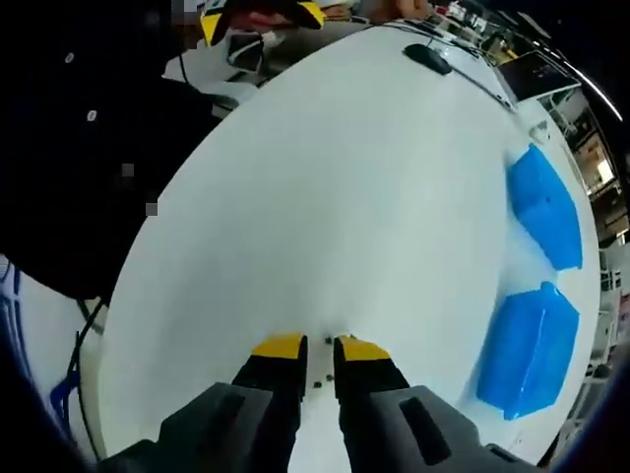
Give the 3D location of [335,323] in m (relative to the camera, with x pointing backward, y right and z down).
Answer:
(-0.131, 0.011, 0.056)

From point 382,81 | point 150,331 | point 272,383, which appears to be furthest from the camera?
point 382,81

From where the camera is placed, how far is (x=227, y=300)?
0.131 m

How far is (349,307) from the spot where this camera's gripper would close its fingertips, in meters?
0.015

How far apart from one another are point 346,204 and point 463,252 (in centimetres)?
11.1

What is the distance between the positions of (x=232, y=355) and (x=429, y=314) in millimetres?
146

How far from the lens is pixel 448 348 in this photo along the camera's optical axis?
0.126m

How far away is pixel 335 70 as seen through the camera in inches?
8.34

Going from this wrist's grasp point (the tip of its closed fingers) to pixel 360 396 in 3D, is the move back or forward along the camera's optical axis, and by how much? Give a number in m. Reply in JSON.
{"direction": "back", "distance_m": 0.068}

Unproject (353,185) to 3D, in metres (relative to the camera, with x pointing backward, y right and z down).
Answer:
(-0.160, 0.028, -0.043)

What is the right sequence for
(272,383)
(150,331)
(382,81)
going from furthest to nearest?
(382,81)
(150,331)
(272,383)

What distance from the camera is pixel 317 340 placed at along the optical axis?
12.7 cm

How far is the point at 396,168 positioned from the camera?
0.550 feet

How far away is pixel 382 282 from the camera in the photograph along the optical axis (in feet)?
0.459

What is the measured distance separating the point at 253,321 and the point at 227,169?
0.123 meters

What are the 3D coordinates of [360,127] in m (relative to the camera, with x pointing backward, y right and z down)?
(-0.179, 0.041, -0.109)

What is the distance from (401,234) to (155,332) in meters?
0.215

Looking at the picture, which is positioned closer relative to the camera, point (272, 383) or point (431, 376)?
point (272, 383)

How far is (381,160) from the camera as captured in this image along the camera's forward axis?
0.169 metres

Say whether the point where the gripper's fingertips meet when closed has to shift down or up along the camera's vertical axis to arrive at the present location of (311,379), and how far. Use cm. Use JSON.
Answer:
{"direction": "down", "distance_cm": 4.0}

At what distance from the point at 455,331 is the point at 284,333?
0.438ft

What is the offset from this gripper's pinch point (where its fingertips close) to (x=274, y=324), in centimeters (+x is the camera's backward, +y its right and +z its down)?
(-0.1, -4.1, 0.1)

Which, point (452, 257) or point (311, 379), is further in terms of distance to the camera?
point (452, 257)

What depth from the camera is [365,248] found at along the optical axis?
14.6cm

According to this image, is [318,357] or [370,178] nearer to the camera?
[318,357]

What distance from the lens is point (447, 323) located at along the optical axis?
0.132 m

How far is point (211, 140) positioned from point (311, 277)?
160 mm
